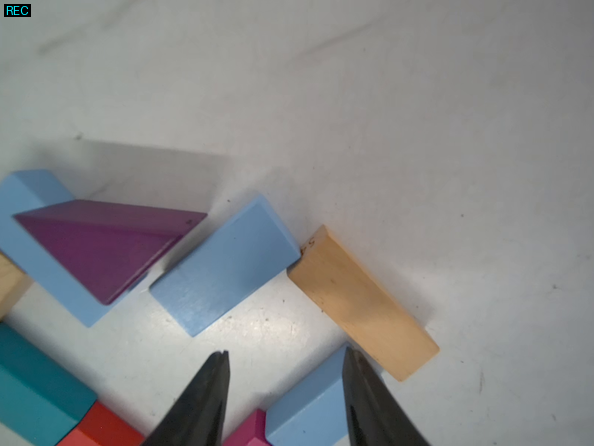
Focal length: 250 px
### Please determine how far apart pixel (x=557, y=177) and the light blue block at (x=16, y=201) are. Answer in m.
0.223 meters

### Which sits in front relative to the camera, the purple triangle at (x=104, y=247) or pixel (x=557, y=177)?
the purple triangle at (x=104, y=247)

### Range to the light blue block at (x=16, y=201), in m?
0.090 meters

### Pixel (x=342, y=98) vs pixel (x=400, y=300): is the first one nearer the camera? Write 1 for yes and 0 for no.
1

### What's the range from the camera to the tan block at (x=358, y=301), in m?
0.107 meters

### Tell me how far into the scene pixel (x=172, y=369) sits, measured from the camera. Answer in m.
0.128 meters

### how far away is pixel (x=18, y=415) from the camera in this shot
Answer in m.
0.113 meters

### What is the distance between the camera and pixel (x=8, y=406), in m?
0.111 meters

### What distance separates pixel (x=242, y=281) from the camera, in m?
0.101 meters

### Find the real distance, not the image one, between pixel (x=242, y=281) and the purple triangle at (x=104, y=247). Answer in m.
0.049 meters

